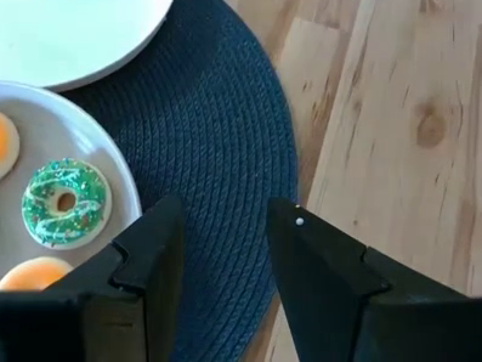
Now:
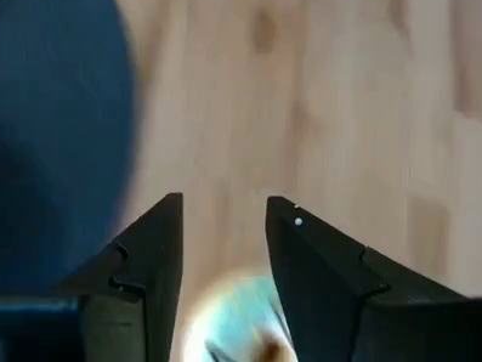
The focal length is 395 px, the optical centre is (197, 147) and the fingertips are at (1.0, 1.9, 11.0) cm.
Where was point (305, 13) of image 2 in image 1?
[478, 107]
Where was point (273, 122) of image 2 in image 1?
[438, 219]
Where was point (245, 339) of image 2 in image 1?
out of view
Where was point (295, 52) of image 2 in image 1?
[466, 147]
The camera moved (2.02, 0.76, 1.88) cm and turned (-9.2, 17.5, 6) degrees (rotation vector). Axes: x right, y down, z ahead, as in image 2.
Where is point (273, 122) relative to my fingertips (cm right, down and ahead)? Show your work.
In image 1: (438, 219)
Lens distortion: small, but the parallax is too slight for a reliable depth
Depth by eye: about 25.2 cm
Right of the camera = (x - centre x) * depth / focal length = (273 - 197) * 25.2 / 395 = 4.8 cm
Down from the camera = (y - centre y) * depth / focal length = (122 - 147) * 25.2 / 395 = -1.6 cm
Offset = (right, down, depth) - fingertips = (4.8, -1.6, 25.2) - (1.0, 1.9, 11.0) = (3.8, -3.5, 14.2) cm
Between the fingers? no
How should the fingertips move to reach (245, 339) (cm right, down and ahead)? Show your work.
In image 1: out of view, so can't triangulate
Depth by eye: about 18.9 cm
Right of the camera = (x - centre x) * depth / focal length = (245 - 197) * 18.9 / 395 = 2.3 cm
Down from the camera = (y - centre y) * depth / focal length = (339 - 147) * 18.9 / 395 = 9.2 cm
Offset = (right, down, depth) - fingertips = (2.3, 9.2, 18.9) - (1.0, 1.9, 11.0) = (1.3, 7.3, 7.9) cm
Between the fingers? no
